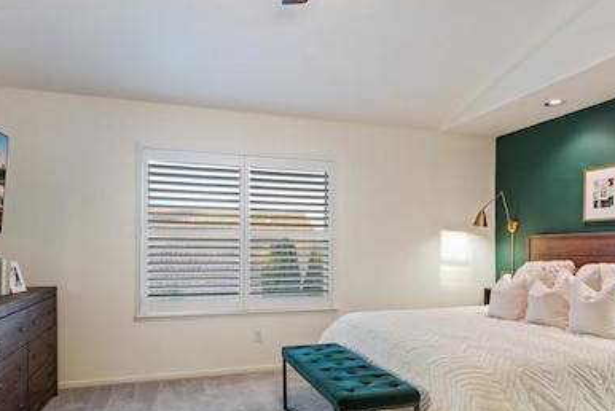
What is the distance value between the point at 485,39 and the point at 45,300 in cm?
385

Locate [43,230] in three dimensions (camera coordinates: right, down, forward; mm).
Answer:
(-2217, 223, 4061)

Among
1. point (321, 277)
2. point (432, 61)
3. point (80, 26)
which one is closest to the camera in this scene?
point (80, 26)

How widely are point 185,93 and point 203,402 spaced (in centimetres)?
259

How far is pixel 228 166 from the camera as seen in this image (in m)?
4.55

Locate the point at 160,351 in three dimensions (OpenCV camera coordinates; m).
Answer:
(-1.33, 1.33, 4.23)

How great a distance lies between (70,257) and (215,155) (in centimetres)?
154

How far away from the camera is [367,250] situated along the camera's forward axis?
495 cm

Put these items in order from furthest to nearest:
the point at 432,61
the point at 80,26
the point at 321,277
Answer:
the point at 321,277 > the point at 432,61 > the point at 80,26

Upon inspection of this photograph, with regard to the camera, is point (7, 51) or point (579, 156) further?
point (579, 156)

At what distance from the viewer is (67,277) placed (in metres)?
4.06

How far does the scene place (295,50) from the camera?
3762 mm

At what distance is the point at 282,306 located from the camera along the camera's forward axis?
4.61 meters

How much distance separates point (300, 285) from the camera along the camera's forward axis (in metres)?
4.71

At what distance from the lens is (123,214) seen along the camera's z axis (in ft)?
13.9

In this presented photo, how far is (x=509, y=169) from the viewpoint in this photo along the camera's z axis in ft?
17.3

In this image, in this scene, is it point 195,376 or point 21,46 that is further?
point 195,376

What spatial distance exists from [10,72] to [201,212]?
71.3 inches

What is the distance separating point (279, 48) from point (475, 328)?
250cm

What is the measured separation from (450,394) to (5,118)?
13.3 ft

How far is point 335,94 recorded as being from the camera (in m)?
4.41

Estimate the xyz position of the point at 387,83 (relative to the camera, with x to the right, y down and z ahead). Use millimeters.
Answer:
(718, -1060, 4269)
